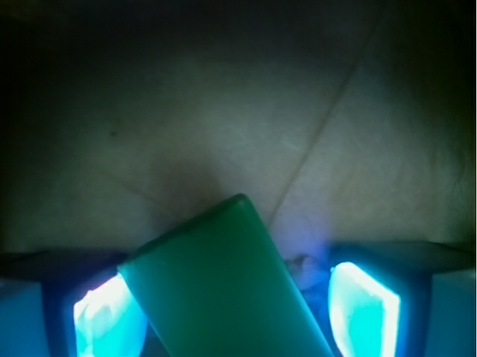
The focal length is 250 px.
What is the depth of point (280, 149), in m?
0.07
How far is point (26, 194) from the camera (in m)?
0.07
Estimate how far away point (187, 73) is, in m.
0.07
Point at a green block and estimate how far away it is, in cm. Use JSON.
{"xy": [214, 288], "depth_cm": 4.5}
